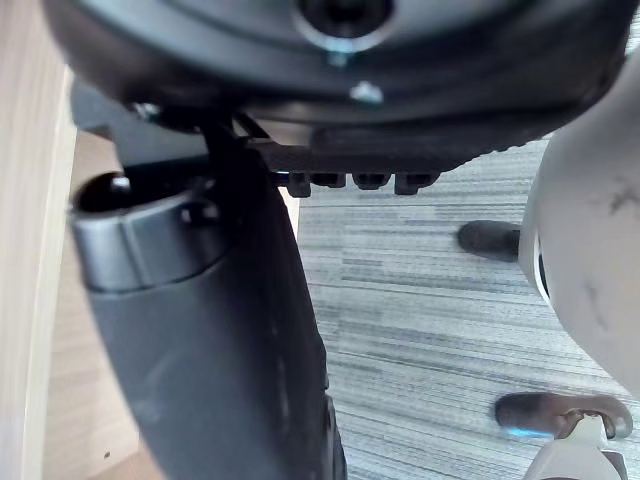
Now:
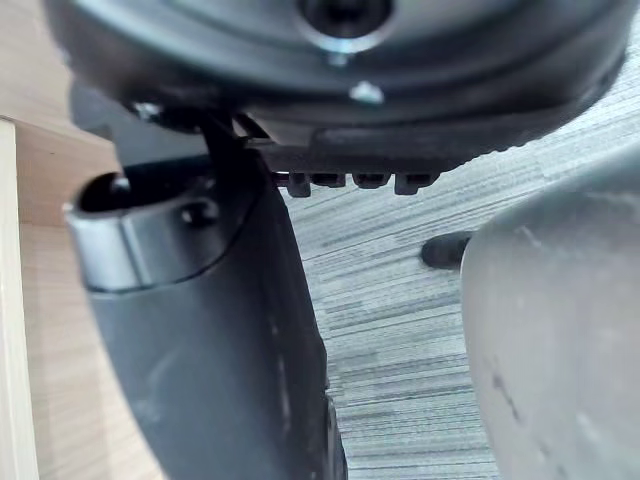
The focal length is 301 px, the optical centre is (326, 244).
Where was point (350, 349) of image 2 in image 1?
[356, 302]
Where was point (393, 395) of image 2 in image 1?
[385, 356]
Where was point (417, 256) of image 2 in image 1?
[453, 234]
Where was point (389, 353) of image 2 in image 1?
[393, 317]
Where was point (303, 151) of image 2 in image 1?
on the gripper
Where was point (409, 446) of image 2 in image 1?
[385, 405]
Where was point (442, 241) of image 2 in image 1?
[485, 226]
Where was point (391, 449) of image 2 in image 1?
[367, 403]
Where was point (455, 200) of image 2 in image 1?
[512, 188]
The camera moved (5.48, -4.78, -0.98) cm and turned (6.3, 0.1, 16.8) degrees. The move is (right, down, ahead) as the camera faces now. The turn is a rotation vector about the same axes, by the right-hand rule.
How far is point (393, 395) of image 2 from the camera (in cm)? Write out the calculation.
Match in image 1: (385, 356)
Lens distortion: small
Without the rotation = (385, 356) rotated by (-6.3, -0.1, -16.8) degrees = (423, 372)
Parallax in x = 423 - 393 = 30 px
Pixels from centre = 423 - 326 = 97 px
Depth = (focal length * move right - pixels from centre * move ahead) / parallax = (301 * 5.48 - 97 * (-0.98)) / 30 = (1649.48 - (-95.06)) / 30 = 1744.54 / 30 = 58.2 cm
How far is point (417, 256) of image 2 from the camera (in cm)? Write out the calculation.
Match in image 1: (453, 234)
Lens distortion: small
Without the rotation = (453, 234) rotated by (-6.3, -0.1, -16.8) degrees = (448, 231)
Parallax in x = 448 - 417 = 31 px
Pixels from centre = 448 - 326 = 122 px
Depth = (focal length * move right - pixels from centre * move ahead) / parallax = (301 * 5.48 - 122 * (-0.98)) / 31 = (1649.48 - (-119.56)) / 31 = 1769.04 / 31 = 57.1 cm
